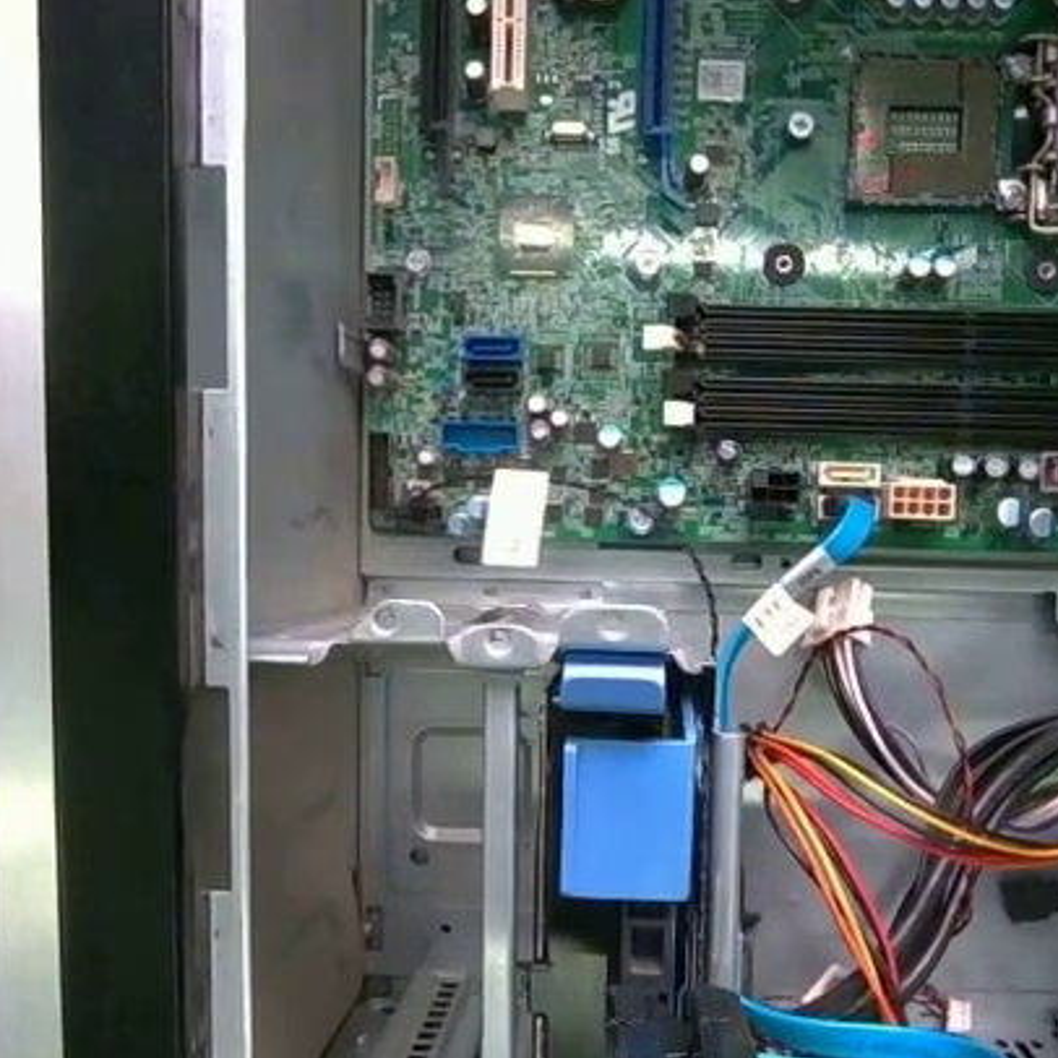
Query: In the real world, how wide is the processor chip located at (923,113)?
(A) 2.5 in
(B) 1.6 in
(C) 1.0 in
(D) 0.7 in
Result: B
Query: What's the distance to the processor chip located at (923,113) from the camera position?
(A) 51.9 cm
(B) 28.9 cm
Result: B
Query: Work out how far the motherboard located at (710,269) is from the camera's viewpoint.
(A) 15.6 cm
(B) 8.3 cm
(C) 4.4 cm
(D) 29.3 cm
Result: D
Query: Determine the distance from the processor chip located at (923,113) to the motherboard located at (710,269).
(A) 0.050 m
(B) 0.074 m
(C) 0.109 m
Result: B
